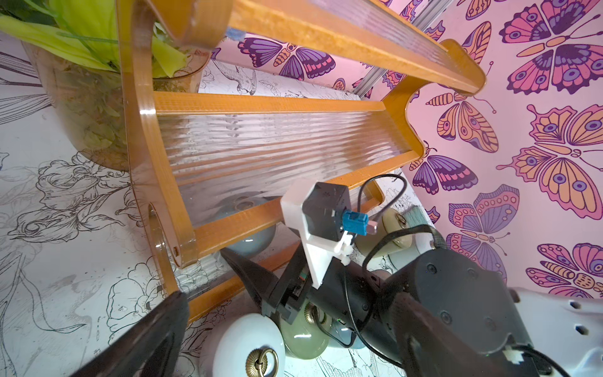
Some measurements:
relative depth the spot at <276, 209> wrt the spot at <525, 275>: -359 mm
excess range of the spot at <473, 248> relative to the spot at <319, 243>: 474 mm
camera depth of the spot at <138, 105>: 139 mm
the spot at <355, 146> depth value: 337 mm
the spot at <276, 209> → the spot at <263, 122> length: 106 mm
